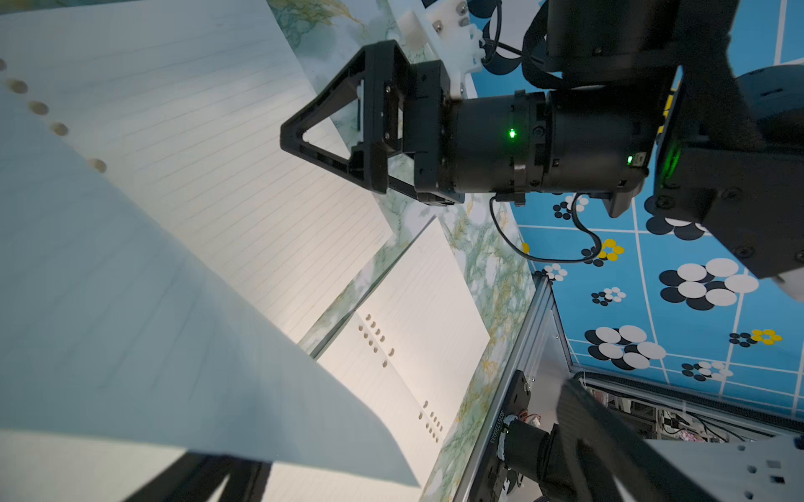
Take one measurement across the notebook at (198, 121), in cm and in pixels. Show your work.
Real size ≈ 15.2 cm
Edge pixels: (131, 199), (279, 29)
Size in the image = √((279 - 131)² + (199 - 29)²) = 225 px
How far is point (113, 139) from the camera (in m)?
0.15
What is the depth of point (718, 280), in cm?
46.7
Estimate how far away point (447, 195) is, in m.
0.17
